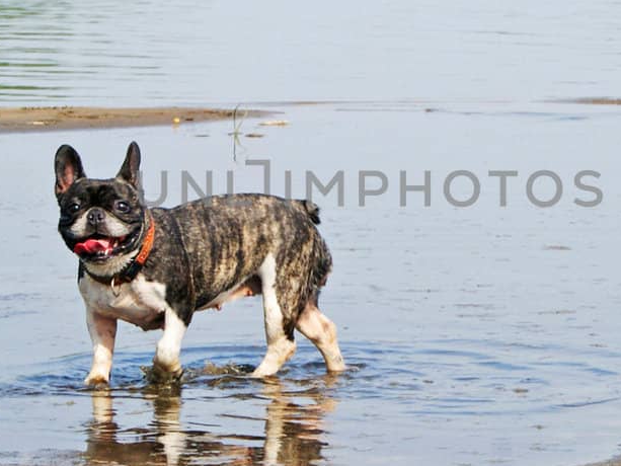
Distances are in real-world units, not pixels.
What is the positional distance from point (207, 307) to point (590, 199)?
7.06m

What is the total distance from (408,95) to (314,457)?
16.2 meters

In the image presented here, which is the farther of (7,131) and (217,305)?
(7,131)

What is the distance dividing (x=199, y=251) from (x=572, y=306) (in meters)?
3.24

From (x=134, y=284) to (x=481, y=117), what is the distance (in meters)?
13.4

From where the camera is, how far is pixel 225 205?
1039 cm

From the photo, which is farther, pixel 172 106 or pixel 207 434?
pixel 172 106

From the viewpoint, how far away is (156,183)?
1710 cm

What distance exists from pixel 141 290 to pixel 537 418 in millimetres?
2080

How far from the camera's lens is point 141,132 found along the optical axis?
20523 mm

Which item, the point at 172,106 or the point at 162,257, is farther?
the point at 172,106

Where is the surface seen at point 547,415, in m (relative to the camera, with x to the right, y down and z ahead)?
(1.19, 0.92, 9.71)

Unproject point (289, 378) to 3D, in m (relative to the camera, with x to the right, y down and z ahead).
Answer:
(-0.12, 0.79, 10.61)

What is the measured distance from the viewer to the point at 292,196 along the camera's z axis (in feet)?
57.3

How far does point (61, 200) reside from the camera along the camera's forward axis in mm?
9585

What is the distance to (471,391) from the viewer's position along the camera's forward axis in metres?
10.2

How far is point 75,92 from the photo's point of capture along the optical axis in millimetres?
24338

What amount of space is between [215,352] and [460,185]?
21.3ft

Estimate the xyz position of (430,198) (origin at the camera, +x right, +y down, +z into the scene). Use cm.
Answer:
(104, -30, 1685)

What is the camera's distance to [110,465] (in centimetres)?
867

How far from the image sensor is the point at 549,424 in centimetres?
952
